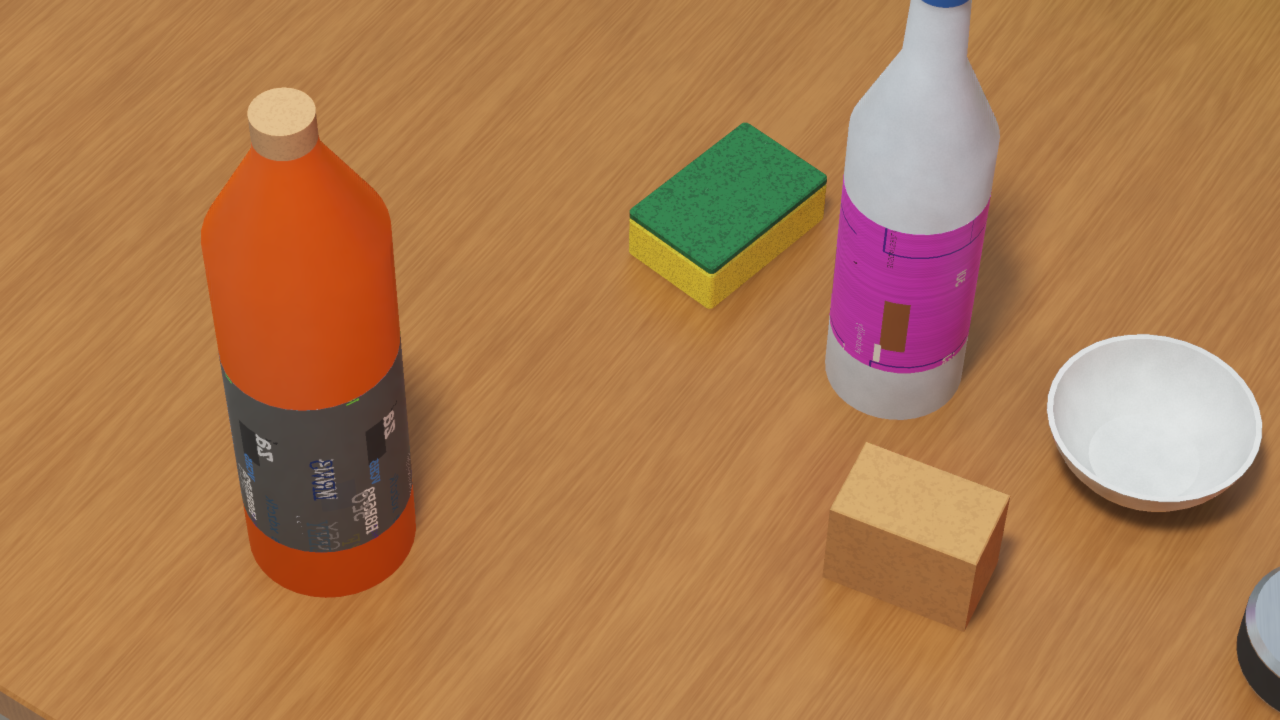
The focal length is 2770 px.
Tell me the distance between the camera and the box located at (915, 536). 139 centimetres.
which is nearer, the sponge located at (727, 214) or the bottle located at (311, 357) The bottle.
Looking at this photo, what's the depth of the bowl located at (1153, 422)? 151 centimetres.
Please report the distance between the lens and the surface at (225, 213). 126 centimetres.
What's the depth of the surface at (199, 319) in this frame? 155 centimetres.
Work out how far the surface at (213, 179) is from the camera's viewpoint. 162 centimetres.
